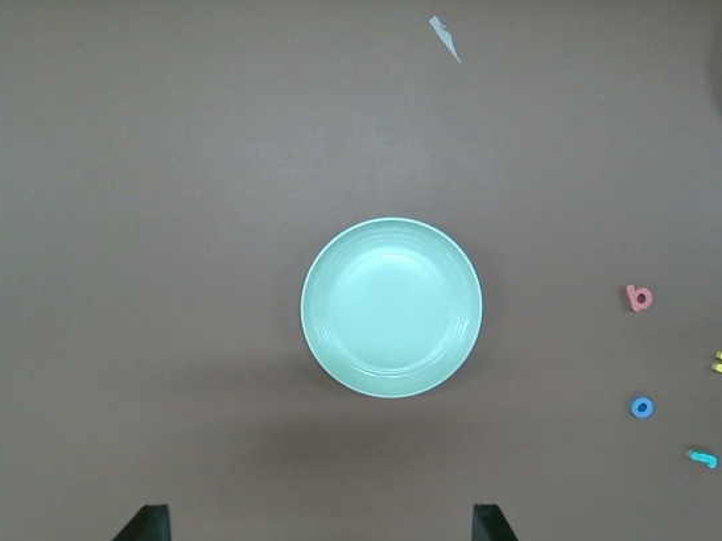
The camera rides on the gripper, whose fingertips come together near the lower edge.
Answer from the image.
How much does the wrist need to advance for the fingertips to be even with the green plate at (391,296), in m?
0.417 m
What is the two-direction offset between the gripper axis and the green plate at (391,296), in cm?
5.0 cm to the right; 5.5 cm up
